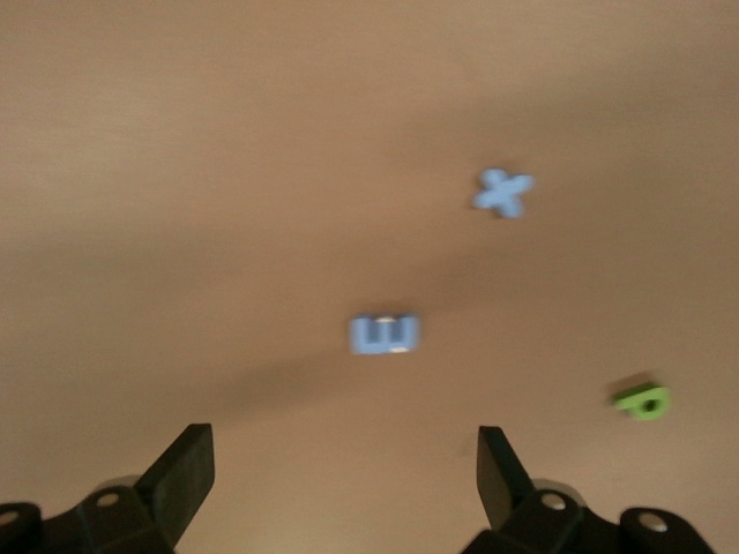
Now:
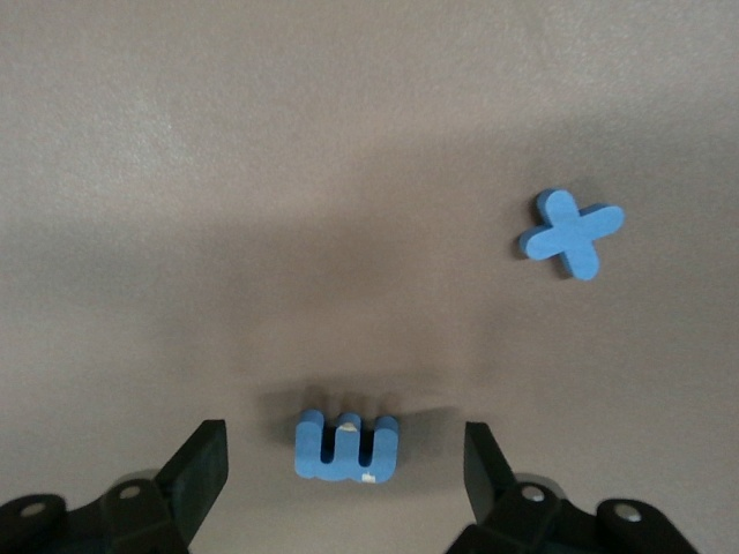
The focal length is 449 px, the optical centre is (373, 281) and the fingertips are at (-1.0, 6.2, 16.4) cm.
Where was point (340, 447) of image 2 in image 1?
[380, 332]
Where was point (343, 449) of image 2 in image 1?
[383, 333]
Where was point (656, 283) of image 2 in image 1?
[556, 216]
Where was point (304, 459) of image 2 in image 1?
[355, 343]
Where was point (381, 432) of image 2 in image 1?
[409, 318]
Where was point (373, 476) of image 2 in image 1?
[405, 347]
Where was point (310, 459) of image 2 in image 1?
[359, 343]
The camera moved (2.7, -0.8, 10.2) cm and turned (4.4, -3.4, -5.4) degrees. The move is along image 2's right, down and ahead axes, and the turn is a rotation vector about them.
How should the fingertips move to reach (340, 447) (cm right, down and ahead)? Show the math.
In image 1: (380, 332)
Lens distortion: small
Corrected for the turn = (380, 332) rotated by (-4.4, 3.4, 5.4) degrees = (400, 369)
Disparity in y = 369 - 447 = -78 px
Pixels from centre = 369 - 281 = 88 px
Depth = (focal length × move down - pixels from centre × move ahead) / disparity = (449 × (-0.8) - 88 × 10.2) / (-78) = (-359.2 - 897.6) / (-78) = -1256.8 / (-78) = 16.1 cm
Right of the camera = (x - centre x) × depth / focal length = (340 - 373) × 16.1 / 449 = -1.2 cm
Down from the camera = (y - centre y) × depth / focal length = (447 - 281) × 16.1 / 449 = 6.0 cm
Offset = (right, down, depth) - fingertips = (-1.2, 6.0, 16.1) - (-1.0, 6.2, 16.4) = (-0.2, -0.2, -0.3) cm
Is that point where the fingertips would close? yes
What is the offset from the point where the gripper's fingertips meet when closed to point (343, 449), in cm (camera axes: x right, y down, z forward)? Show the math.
In image 1: (383, 333)
Lens distortion: small
Corrected for the turn = (383, 333) rotated by (-4.4, 3.4, 5.4) degrees = (403, 370)
Disparity in y = 370 - 449 = -79 px
Pixels from centre = 370 - 281 = 89 px
Depth = (focal length × move down - pixels from centre × move ahead) / disparity = (449 × (-0.8) - 89 × 10.2) / (-79) = (-359.2 - 907.8) / (-79) = -1267 / (-79) = 16.0 cm
Right of the camera = (x - centre x) × depth / focal length = (343 - 373) × 16.0 / 449 = -1.1 cm
Down from the camera = (y - centre y) × depth / focal length = (449 - 281) × 16.0 / 449 = 6.0 cm
Offset = (right, down, depth) - fingertips = (-1.1, 6.0, 16.0) - (-1.0, 6.2, 16.4) = (-0.1, -0.2, -0.4) cm
Is that point where the fingertips would close? yes
